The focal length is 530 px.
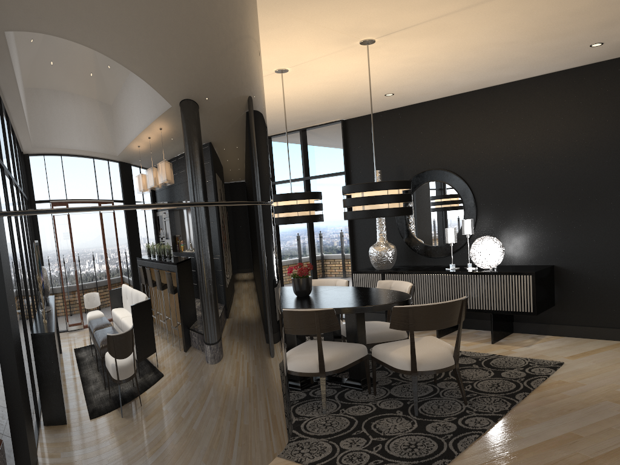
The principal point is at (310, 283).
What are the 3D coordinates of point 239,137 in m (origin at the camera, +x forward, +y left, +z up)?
(1.13, 0.15, 0.31)

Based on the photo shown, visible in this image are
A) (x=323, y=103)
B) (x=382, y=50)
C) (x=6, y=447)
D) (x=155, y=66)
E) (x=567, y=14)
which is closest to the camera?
(x=6, y=447)

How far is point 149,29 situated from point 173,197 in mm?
296

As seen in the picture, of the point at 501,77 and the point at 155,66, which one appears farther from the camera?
the point at 501,77

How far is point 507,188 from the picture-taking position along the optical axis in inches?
231

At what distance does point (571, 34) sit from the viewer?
13.9ft

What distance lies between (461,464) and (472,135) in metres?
4.17

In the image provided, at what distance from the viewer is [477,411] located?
3754 mm

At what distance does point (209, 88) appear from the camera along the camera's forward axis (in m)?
1.06

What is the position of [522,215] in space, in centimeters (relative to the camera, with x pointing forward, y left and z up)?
(582, -231, 75)

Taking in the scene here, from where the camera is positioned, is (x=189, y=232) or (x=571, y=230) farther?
(x=571, y=230)

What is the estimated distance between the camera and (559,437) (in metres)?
3.28

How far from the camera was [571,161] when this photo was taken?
5428 millimetres

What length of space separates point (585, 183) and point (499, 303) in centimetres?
147

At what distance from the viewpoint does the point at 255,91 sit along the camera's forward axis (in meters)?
1.22

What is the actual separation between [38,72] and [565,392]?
163 inches

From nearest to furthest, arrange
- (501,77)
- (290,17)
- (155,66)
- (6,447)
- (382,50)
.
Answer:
(6,447) < (155,66) < (290,17) < (382,50) < (501,77)

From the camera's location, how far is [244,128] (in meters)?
1.15

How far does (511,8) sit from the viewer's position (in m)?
3.58

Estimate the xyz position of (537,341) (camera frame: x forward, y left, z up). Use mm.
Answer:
(5576, -2372, -606)

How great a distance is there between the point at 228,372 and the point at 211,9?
0.73 meters

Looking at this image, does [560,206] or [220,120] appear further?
[560,206]

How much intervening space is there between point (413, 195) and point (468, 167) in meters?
0.77
